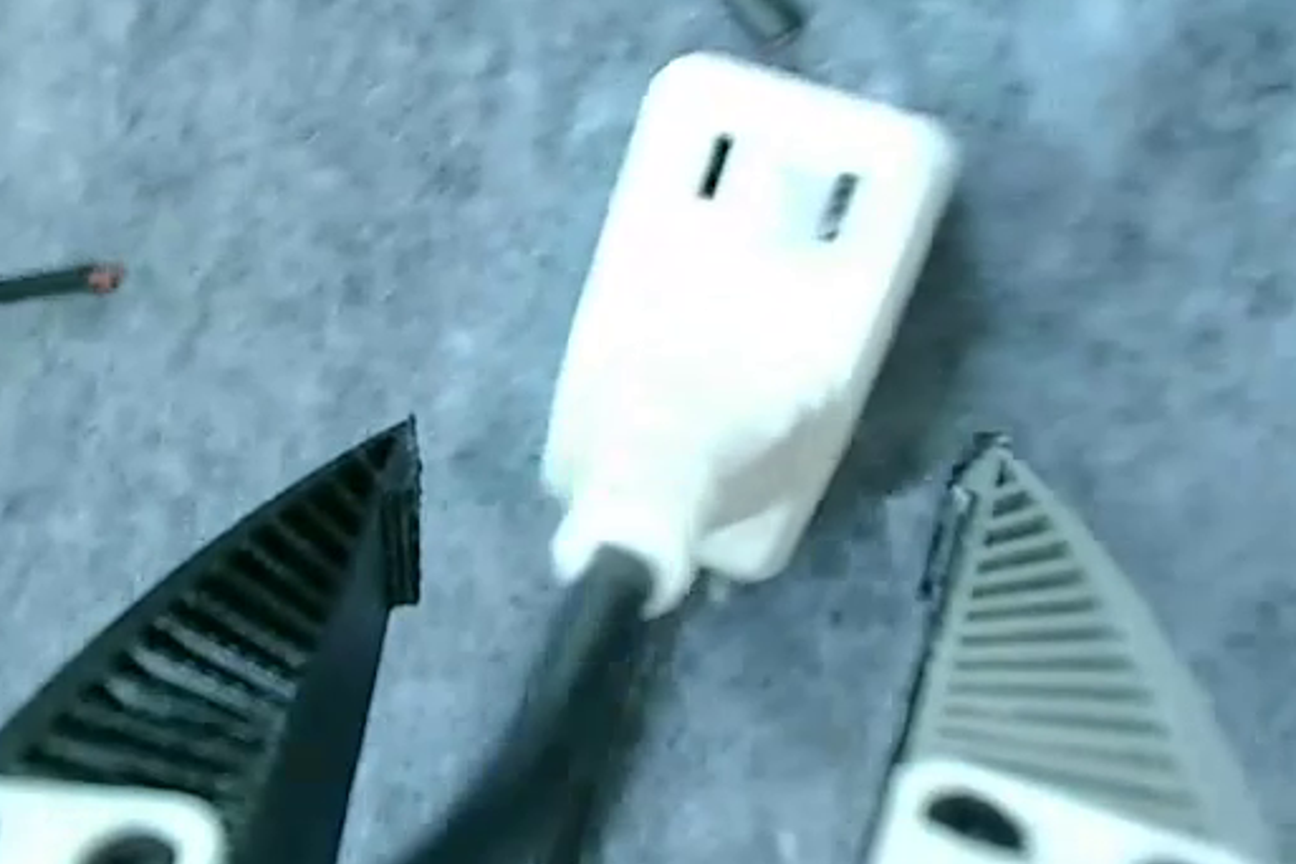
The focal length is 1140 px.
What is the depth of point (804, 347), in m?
0.114
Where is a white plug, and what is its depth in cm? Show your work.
Position in the image: (776, 203)
Edge pixels: (657, 577), (815, 87)
Apparent size = √((815 − 657)² + (577 − 87)²) = 515 px
Actual size ≈ 5.0 cm
Depth = focal length × actual size ÷ apparent size = 1140 × 5.0 ÷ 515 = 11.1 cm
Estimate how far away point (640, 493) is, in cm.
11.0
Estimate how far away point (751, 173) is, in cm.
11.4
